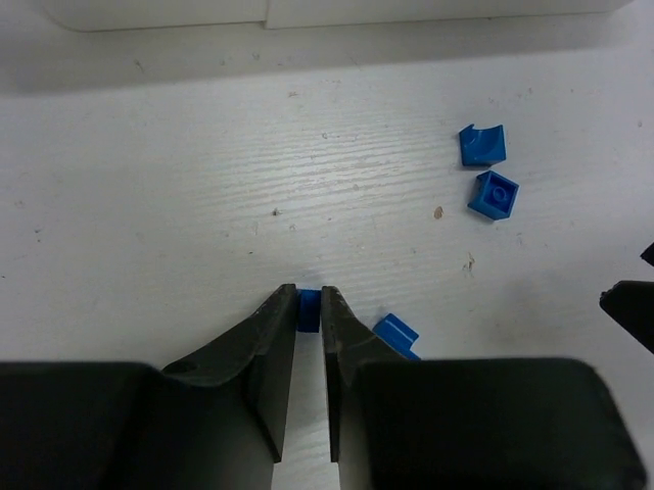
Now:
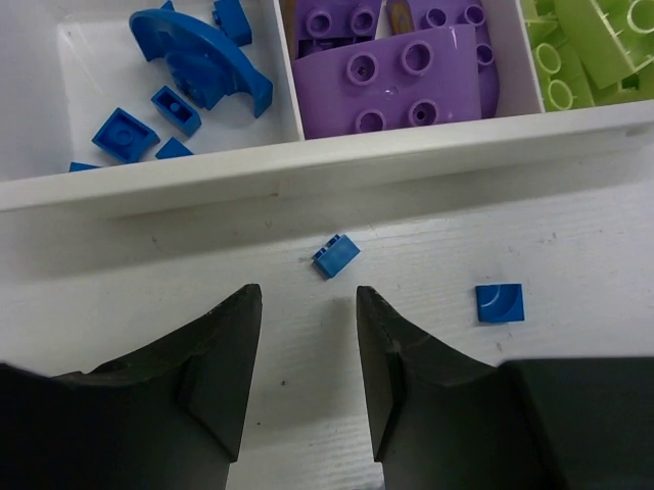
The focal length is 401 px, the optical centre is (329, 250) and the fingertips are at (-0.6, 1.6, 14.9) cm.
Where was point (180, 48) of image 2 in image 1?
out of view
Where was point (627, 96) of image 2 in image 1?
out of view
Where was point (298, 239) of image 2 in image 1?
[287, 74]
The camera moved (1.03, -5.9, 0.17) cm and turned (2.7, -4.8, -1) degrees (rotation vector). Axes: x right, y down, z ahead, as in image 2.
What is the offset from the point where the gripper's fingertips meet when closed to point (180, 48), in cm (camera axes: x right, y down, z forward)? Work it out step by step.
Match in image 1: out of view, so can't triangulate
Depth ≈ 13.3 cm
Right of the camera = (x − centre x) × depth / focal length = (180 − 329) × 13.3 / 401 = -4.9 cm
Down from the camera = (y − centre y) × depth / focal length = (48 − 250) × 13.3 / 401 = -6.7 cm
Offset = (right, down, depth) − fingertips = (-4.9, -6.7, 13.3) − (-0.6, 1.6, 14.9) = (-4.3, -8.3, -1.6) cm
Between the fingers? no
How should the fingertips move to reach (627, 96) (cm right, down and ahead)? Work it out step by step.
Match in image 1: out of view, so can't triangulate
Depth ≈ 16.6 cm
Right of the camera ≈ 12.5 cm
Down from the camera ≈ -6.5 cm
Offset = (right, down, depth) − fingertips = (12.5, -6.5, 16.6) − (-0.6, 1.6, 14.9) = (13.1, -8.1, 1.7) cm
Between the fingers? no
